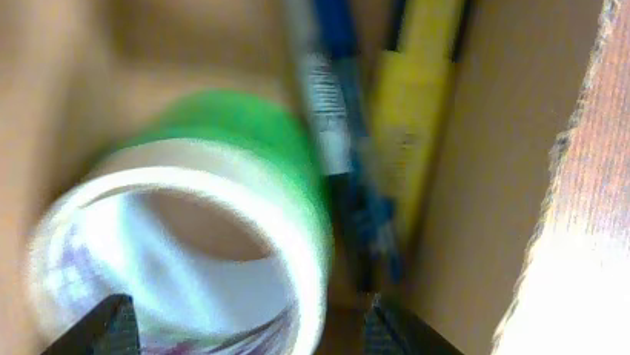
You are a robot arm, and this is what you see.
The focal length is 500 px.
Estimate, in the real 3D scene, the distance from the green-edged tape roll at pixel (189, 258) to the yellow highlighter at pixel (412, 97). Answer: about 4.8 inches
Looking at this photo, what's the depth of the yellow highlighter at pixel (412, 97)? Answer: about 7.3 inches
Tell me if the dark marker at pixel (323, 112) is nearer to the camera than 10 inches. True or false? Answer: true
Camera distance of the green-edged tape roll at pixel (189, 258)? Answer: about 9.0 inches
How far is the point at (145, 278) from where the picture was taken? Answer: about 7.8 inches
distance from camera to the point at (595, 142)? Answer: about 8.1 inches
